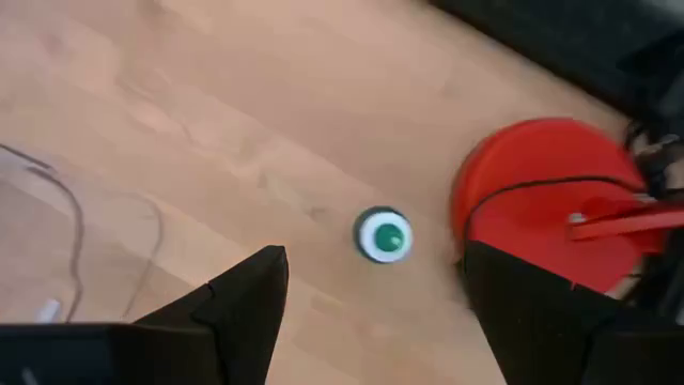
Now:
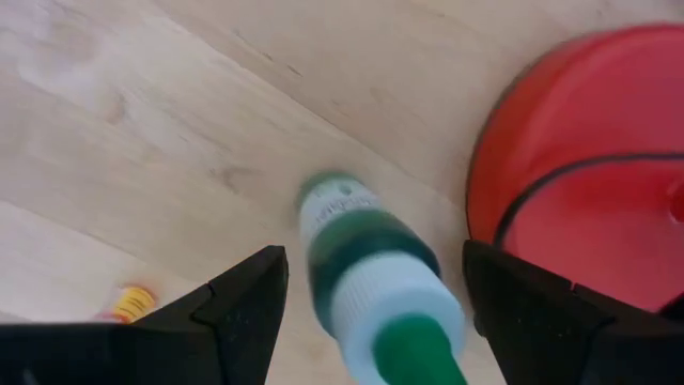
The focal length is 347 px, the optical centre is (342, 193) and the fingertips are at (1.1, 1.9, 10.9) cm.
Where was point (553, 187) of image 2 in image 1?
[492, 203]
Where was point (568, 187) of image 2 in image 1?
[503, 203]
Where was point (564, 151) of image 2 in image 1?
[497, 183]
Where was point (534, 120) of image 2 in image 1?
[476, 168]
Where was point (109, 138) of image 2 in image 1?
[258, 196]
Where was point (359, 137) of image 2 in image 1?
[384, 191]
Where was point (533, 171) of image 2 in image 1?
[480, 196]
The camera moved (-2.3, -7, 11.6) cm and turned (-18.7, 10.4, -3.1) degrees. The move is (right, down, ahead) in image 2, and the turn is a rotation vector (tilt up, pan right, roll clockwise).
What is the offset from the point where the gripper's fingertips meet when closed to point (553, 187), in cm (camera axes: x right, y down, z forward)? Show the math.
Match in image 1: (492, 203)
Lens distortion: small
Corrected for the turn = (492, 203) rotated by (18.7, -10.4, 3.1) degrees = (428, 96)
Shift in x = 428 - 553 = -125 px
Pixels from centre = 428 - 342 = 86 px
Depth = (focal length × move right - pixels from centre × move ahead) / shift = (347 × (-2.3) - 86 × 11.6) / (-125) = (-798.1 - 997.6) / (-125) = -1795.7 / (-125) = 14.4 cm
Right of the camera = (x - centre x) × depth / focal length = (553 - 342) × 14.4 / 347 = 8.8 cm
Down from the camera = (y - centre y) × depth / focal length = (187 - 193) × 14.4 / 347 = -0.2 cm
Offset = (right, down, depth) - fingertips = (8.8, -0.2, 14.4) - (1.1, 1.9, 10.9) = (7.7, -2.1, 3.5) cm
Between the fingers? no
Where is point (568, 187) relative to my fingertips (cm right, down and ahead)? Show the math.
Match in image 1: (503, 203)
Lens distortion: small
Corrected for the turn = (503, 203) rotated by (18.7, -10.4, 3.1) degrees = (438, 97)
Shift in x = 438 - 568 = -130 px
Pixels from centre = 438 - 342 = 96 px
Depth = (focal length × move right - pixels from centre × move ahead) / shift = (347 × (-2.3) - 96 × 11.6) / (-130) = (-798.1 - 1113.6) / (-130) = -1911.7 / (-130) = 14.7 cm
Right of the camera = (x - centre x) × depth / focal length = (568 - 342) × 14.7 / 347 = 9.6 cm
Down from the camera = (y - centre y) × depth / focal length = (187 - 193) × 14.7 / 347 = -0.3 cm
Offset = (right, down, depth) - fingertips = (9.6, -0.3, 14.7) - (1.1, 1.9, 10.9) = (8.5, -2.2, 3.8) cm
Between the fingers? no
